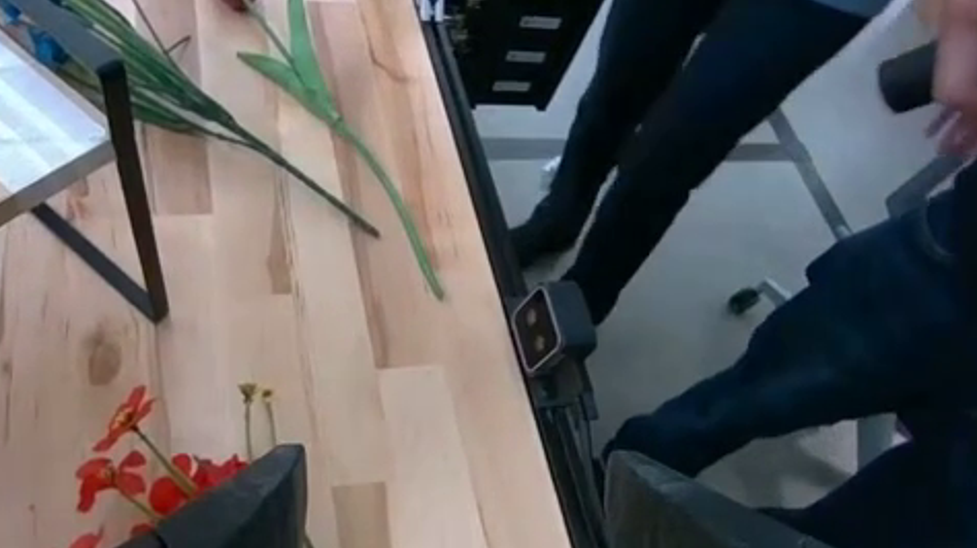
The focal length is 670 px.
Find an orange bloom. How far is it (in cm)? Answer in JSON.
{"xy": [106, 476], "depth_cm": 29.4}
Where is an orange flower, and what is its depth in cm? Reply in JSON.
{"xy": [139, 404], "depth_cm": 31.5}
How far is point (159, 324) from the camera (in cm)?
39.3
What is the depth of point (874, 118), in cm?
218.7
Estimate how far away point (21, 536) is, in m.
0.33
